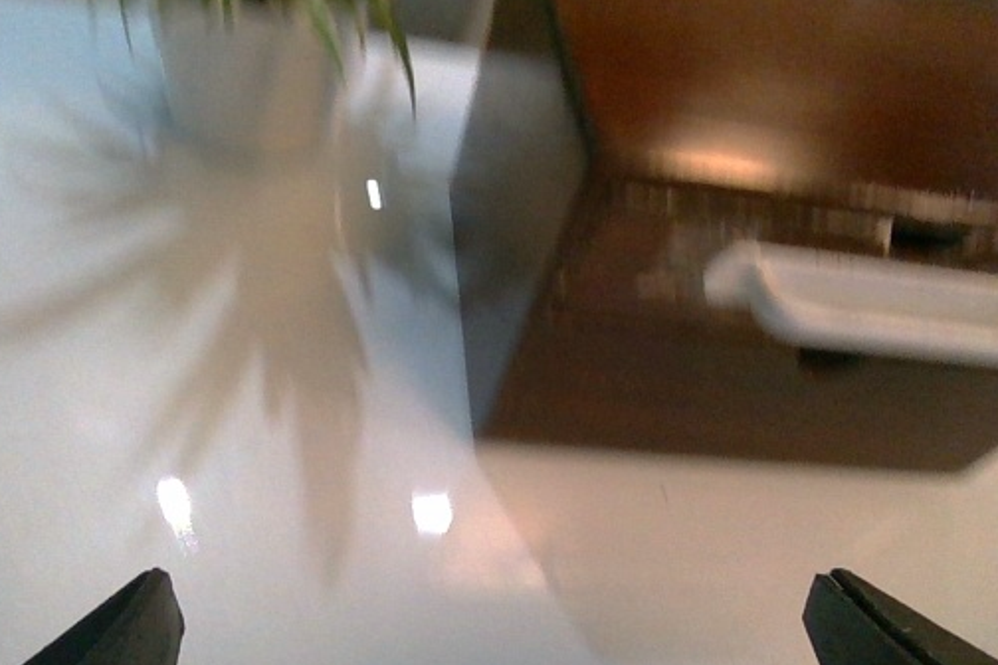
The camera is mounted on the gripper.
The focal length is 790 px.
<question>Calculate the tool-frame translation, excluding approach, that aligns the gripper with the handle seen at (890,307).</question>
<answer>Right: 21.7 cm, then down: 6.8 cm</answer>
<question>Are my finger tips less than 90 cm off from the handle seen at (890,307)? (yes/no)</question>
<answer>Yes</answer>
